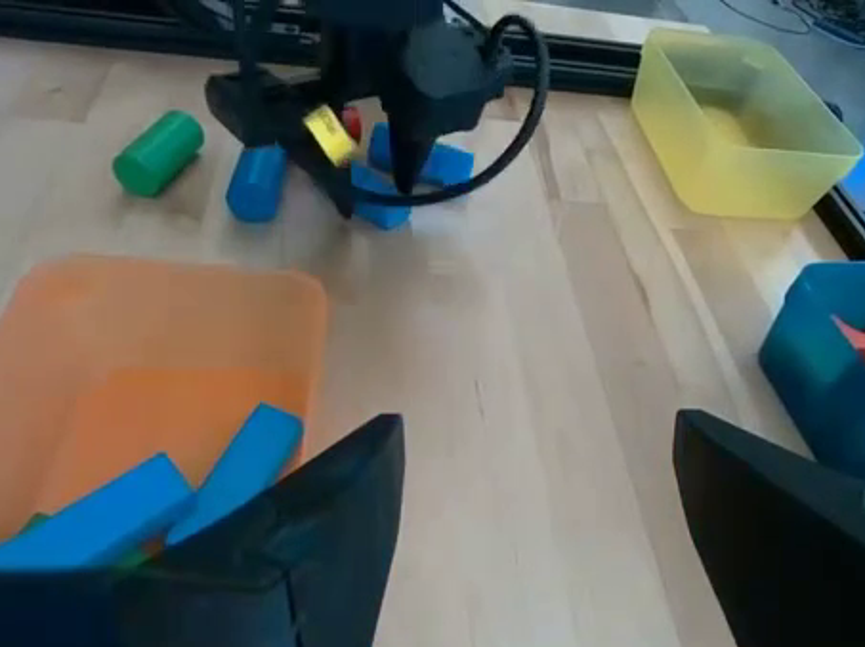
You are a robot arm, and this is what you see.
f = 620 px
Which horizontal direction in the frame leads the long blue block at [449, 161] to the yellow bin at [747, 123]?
right
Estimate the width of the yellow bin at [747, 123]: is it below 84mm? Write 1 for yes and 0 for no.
0
